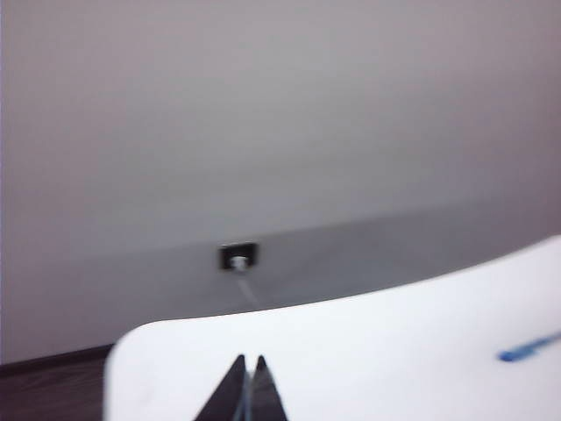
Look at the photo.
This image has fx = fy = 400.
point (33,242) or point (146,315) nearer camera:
point (33,242)
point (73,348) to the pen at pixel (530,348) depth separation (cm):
57.2
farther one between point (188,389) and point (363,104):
point (363,104)
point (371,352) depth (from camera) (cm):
47.9
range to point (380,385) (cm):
45.1
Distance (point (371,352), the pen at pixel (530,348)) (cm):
20.5
